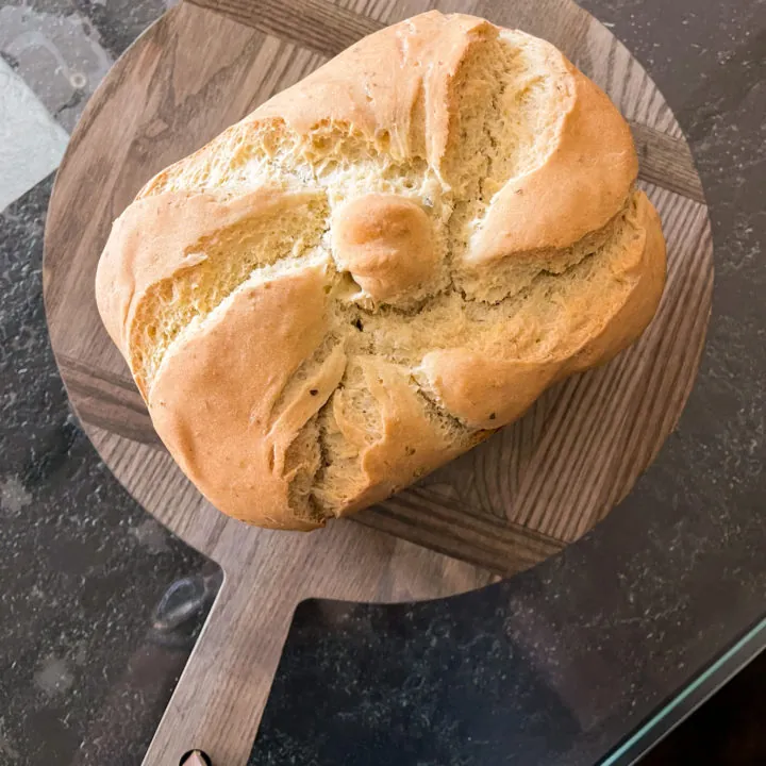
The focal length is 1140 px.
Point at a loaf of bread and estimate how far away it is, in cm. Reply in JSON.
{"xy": [381, 267], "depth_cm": 39.9}
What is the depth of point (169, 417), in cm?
41.2
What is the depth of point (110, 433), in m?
0.492
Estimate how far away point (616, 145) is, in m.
0.416
